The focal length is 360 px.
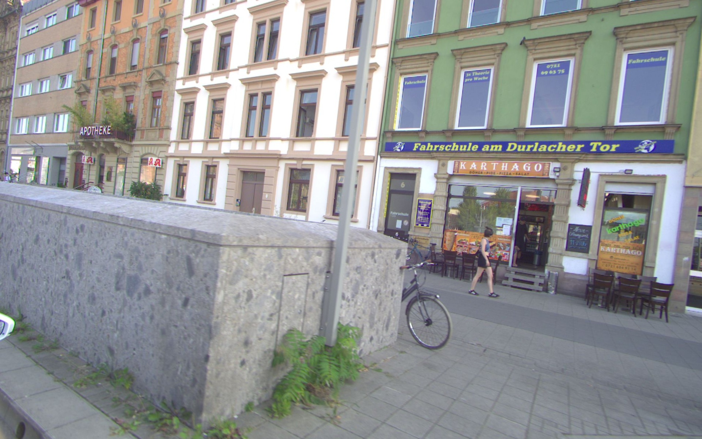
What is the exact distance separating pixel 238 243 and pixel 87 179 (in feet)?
100

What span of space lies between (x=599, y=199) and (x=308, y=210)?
421 inches

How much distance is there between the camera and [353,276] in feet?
11.8

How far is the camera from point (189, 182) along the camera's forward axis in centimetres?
2042

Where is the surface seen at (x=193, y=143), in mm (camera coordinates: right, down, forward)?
(-8972, -4662, 20341)

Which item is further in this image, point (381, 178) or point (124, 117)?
point (124, 117)

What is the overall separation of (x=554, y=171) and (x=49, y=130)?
123 ft

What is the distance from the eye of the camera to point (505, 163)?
11.7m

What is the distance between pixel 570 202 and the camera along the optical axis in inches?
429

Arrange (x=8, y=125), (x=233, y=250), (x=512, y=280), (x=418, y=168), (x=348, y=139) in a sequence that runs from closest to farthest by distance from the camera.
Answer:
1. (x=233, y=250)
2. (x=348, y=139)
3. (x=512, y=280)
4. (x=418, y=168)
5. (x=8, y=125)

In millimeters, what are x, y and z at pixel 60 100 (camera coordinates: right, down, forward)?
(-23774, -10066, 29406)

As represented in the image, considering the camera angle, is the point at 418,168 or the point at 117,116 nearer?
the point at 418,168

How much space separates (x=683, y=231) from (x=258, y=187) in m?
15.9

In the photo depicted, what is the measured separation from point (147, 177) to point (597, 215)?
24195 millimetres

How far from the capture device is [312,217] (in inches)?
626

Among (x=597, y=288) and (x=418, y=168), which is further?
(x=418, y=168)

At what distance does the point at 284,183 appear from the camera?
16777 mm

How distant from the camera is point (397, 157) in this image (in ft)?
45.4

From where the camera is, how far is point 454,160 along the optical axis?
12.7 m

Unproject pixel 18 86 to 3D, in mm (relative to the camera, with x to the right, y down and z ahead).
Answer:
(-31925, -13088, 34447)

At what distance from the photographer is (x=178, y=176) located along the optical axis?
21.2 metres

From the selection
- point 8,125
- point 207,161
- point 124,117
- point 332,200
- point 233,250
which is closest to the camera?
point 233,250

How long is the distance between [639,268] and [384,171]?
338 inches
